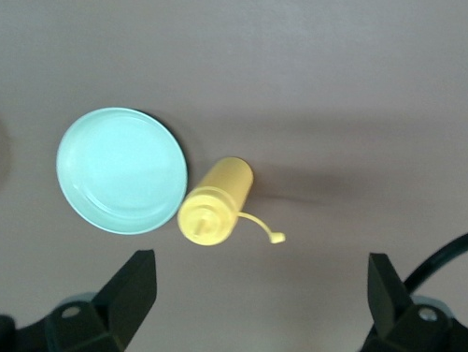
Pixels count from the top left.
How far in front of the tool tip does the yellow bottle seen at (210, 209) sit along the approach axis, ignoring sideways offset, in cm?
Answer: 22.7 centimeters
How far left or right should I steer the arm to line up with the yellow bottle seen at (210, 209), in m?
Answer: left by 0.073 meters
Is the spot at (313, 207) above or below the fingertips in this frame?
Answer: above
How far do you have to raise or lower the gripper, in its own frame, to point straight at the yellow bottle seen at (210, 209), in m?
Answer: down by 0.054 meters
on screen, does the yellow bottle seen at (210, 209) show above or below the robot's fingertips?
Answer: above
